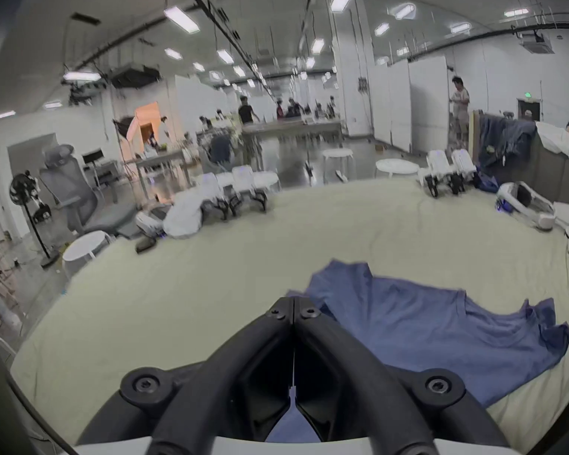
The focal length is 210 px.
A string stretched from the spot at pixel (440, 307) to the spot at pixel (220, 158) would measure 221.3 cm.
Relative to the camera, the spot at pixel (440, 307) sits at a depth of 31.8 cm.
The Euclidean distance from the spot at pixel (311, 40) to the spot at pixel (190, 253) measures 789.4 cm.
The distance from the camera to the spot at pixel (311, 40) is 518.2 cm.
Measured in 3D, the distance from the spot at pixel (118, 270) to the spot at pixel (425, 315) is 85.9 cm.
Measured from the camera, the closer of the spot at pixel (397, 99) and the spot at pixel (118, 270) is the spot at pixel (118, 270).
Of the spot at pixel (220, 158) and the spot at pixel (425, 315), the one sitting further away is the spot at pixel (220, 158).
